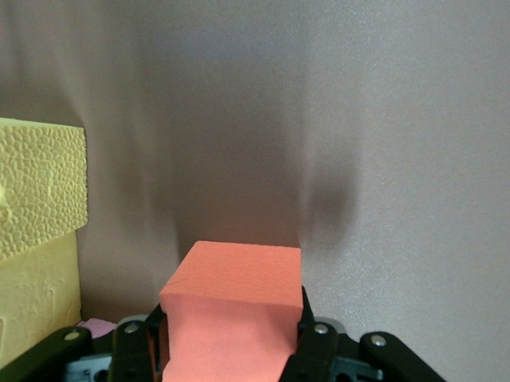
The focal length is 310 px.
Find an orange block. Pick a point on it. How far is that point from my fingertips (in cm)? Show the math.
Where the fingertips would meet: at (238, 311), depth ~ 16.4 cm
Orange block: at (233, 298), depth ~ 12.2 cm
Forward = object depth - fingertip depth = 12.2 - 16.4 = -4.2 cm
Right of the fingertips ~ 0.1 cm
Down from the fingertips ~ -2.1 cm
Distance = sqrt(forward**2 + right**2 + down**2) = sqrt((-4.2)**2 + 0.1**2 + (-2.1)**2) = 4.7 cm
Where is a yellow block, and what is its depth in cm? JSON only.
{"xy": [43, 158], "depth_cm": 14.8}
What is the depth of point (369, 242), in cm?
16.6
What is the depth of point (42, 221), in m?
0.15
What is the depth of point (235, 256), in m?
0.16
